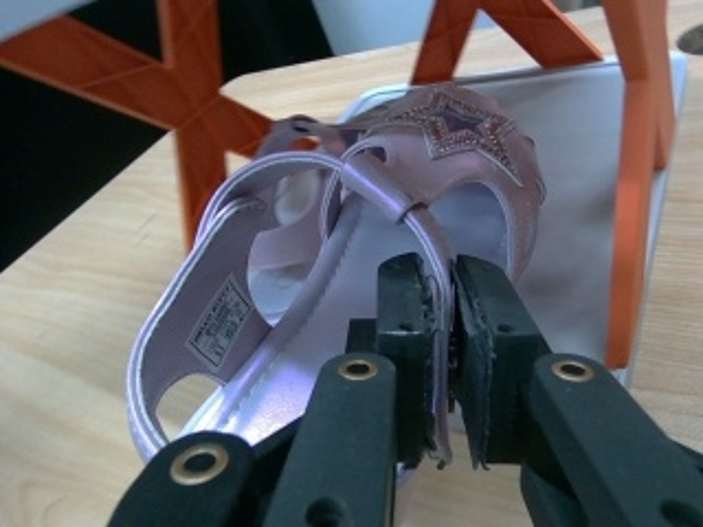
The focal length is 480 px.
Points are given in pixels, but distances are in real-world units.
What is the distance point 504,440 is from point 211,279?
0.325 ft

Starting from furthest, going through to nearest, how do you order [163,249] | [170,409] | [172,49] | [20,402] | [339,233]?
[163,249] > [20,402] > [172,49] > [170,409] > [339,233]

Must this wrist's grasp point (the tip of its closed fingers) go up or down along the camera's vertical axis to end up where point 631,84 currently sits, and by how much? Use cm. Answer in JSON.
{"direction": "up", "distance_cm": 5.9}

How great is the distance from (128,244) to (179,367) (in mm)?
304

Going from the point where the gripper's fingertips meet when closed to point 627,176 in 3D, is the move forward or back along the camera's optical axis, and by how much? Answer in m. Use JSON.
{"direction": "forward", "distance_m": 0.026}

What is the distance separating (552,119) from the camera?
27.2 centimetres

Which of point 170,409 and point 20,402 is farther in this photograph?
point 20,402

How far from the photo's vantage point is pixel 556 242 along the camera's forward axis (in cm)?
20.5

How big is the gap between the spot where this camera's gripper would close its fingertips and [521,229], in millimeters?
38

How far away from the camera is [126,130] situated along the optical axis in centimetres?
101.2

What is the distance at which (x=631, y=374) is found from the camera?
15.8cm

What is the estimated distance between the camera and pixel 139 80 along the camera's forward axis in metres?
0.26

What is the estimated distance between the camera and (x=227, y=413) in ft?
0.52

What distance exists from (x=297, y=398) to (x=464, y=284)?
0.267 feet

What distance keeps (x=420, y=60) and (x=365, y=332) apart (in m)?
0.32

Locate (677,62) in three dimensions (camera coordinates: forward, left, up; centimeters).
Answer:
(25.7, -18.8, 11.6)

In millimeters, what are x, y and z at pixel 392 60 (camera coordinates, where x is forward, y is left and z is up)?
(469, -41, 201)

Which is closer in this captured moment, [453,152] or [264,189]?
[453,152]

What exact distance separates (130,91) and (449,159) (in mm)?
203

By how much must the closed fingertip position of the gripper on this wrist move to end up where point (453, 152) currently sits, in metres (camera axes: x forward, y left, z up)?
(0.015, -0.008, 0.036)

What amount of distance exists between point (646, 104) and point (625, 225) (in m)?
0.04

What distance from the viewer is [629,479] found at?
4.7 centimetres

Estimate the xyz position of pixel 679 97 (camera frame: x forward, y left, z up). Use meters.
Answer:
(0.239, -0.176, 0.089)

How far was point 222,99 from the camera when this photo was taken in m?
0.30

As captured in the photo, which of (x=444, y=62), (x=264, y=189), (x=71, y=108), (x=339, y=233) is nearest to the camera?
(x=264, y=189)

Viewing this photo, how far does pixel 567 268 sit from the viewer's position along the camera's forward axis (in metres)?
0.19

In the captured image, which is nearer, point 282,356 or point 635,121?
point 635,121
